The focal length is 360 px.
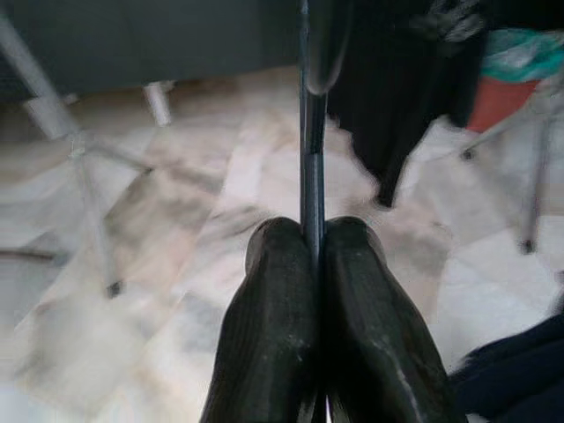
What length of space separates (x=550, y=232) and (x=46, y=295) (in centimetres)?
136.3

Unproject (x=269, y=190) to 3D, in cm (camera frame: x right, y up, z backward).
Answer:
(-4.5, 6.0, -112.1)

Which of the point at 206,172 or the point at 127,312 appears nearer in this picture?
the point at 127,312

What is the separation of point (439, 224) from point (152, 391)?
84.6cm

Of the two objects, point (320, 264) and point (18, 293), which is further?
point (18, 293)

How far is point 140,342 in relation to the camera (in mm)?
846

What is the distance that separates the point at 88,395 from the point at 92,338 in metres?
0.12

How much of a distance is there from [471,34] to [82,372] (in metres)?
1.03

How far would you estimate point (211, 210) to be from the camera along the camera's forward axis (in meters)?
1.08

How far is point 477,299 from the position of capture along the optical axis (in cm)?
87.8

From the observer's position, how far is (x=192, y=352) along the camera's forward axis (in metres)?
0.83

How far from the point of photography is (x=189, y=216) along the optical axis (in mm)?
1068

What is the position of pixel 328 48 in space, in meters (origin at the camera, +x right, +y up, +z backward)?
(0.008, 0.030, -0.066)

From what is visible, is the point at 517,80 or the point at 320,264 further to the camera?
the point at 517,80

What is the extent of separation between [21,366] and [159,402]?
0.35m

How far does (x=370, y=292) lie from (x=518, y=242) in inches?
43.41

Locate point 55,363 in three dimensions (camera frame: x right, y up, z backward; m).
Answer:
(-0.527, -0.355, -0.829)

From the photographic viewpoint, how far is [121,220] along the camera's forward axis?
3.503ft

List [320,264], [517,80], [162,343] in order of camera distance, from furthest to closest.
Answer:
[517,80], [162,343], [320,264]

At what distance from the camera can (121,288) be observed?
93.0cm

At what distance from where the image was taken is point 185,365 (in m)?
0.81

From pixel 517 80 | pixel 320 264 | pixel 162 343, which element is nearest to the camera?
pixel 320 264

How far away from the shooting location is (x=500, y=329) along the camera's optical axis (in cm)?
83.3
